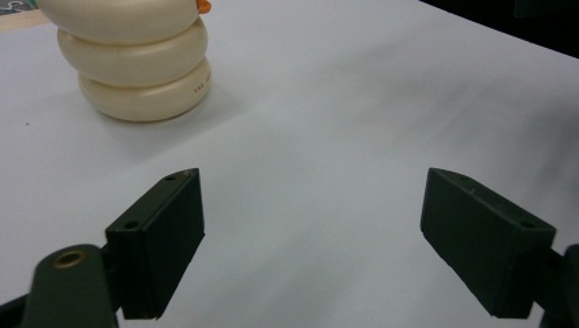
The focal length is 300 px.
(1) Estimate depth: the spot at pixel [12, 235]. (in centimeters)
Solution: 16.6cm
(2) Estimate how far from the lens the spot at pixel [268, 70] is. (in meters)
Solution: 0.312m
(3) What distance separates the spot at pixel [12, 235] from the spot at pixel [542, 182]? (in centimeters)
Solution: 37.5cm
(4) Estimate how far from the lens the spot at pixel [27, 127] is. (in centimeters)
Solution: 22.1cm
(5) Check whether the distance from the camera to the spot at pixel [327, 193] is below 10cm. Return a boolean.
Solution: False
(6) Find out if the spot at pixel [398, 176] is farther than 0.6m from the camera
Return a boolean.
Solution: False
